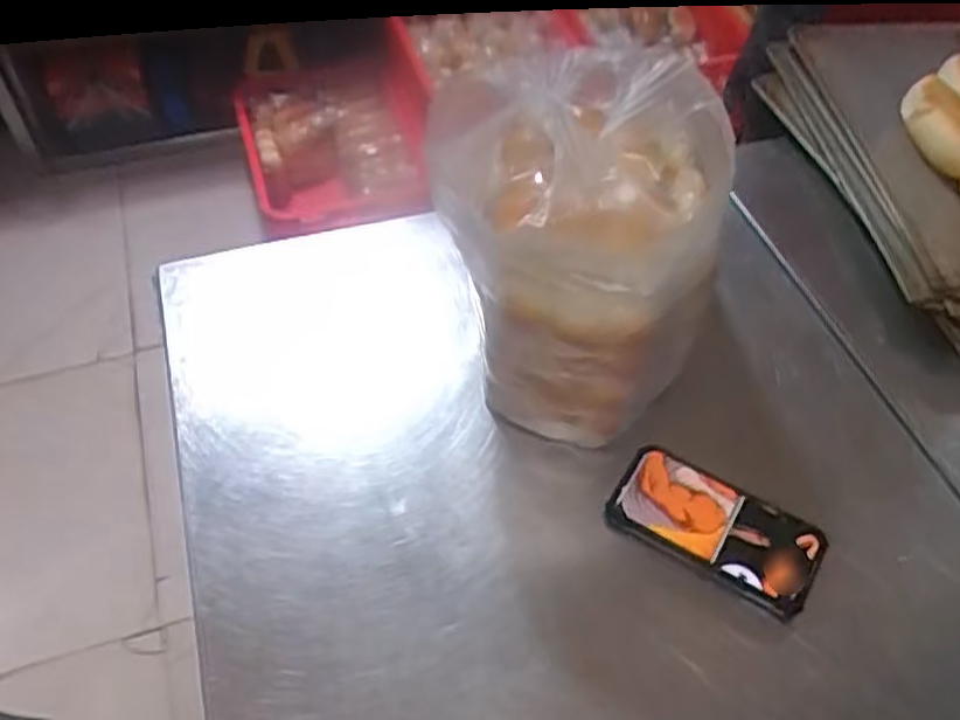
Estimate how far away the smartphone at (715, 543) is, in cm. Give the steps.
Edges: (620, 479), (813, 583)
Physical size parallel to the image plane ≈ 17.4 cm
Size in pixels = √((813 − 620)² + (583 − 479)²) = 219 px
Focal length ≈ 820 px
Depth = focal length × physical size ÷ size in pixels = 820 × 17.4 ÷ 219 = 65.2 cm
